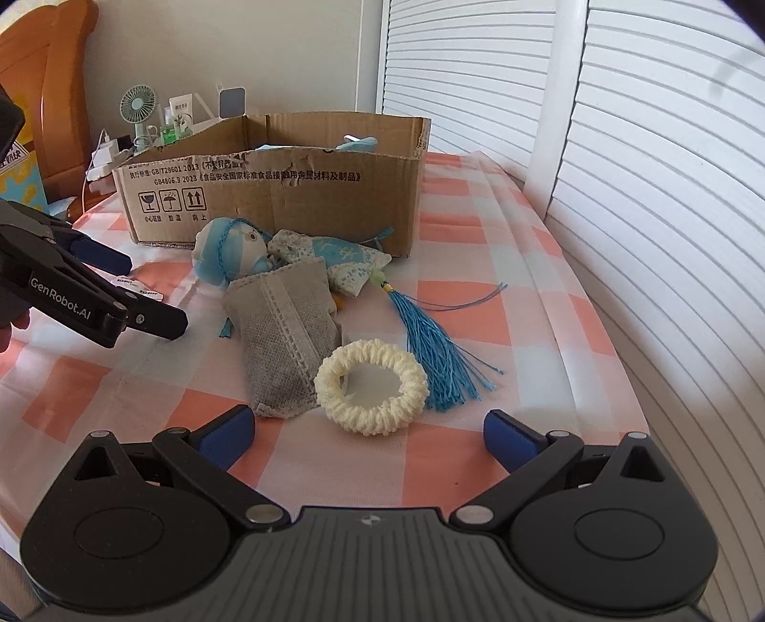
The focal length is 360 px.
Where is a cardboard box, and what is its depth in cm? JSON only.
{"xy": [311, 188], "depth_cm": 22.0}
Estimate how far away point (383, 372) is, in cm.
17.0
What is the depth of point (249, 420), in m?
0.133
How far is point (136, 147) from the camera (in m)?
0.667
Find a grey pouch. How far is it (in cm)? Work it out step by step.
Position in the image: (282, 312)
Edge pixels: (243, 353), (339, 327)
Size in pixels = √((339 − 243)² + (353 − 327)²) = 99 px
Actual size ≈ 5.0 cm
Depth = focal length × actual size / size in pixels = 360 × 5.0 / 99 = 18.2 cm
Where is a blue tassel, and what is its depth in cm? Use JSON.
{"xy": [453, 374], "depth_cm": 16.7}
